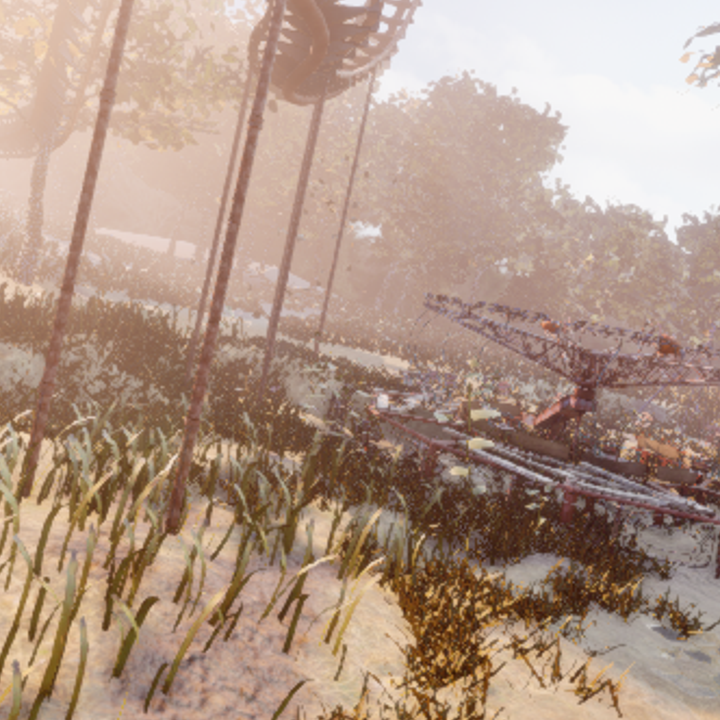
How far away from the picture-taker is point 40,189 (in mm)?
28666

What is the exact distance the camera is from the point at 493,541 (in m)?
12.0

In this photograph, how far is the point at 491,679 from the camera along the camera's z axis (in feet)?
25.9

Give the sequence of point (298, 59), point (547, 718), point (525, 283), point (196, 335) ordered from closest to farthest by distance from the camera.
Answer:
point (547, 718) < point (298, 59) < point (196, 335) < point (525, 283)

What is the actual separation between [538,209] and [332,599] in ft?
223

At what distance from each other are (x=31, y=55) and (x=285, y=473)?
19451mm

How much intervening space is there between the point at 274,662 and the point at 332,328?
40.8 m

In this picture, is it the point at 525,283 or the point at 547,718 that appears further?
the point at 525,283

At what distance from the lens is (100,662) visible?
244 inches

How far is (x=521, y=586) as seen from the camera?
32.7 ft

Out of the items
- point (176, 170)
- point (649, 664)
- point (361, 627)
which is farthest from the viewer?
point (176, 170)

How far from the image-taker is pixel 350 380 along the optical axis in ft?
79.1

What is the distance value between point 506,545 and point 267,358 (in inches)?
366

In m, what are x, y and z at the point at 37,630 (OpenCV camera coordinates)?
(-2.86, 2.35, 6.39)

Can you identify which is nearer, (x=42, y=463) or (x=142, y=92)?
(x=42, y=463)

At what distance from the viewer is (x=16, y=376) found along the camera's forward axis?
15.8m

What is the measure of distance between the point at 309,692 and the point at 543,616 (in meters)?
4.03

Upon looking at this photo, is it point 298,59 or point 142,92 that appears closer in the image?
point 298,59

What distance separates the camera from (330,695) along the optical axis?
23.6ft

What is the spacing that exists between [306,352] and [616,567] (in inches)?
726

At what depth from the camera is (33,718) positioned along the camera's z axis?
4.90 m

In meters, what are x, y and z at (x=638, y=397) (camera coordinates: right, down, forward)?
(18.09, 2.21, 45.83)

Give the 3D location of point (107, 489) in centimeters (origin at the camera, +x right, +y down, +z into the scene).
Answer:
(-322, 159, 900)
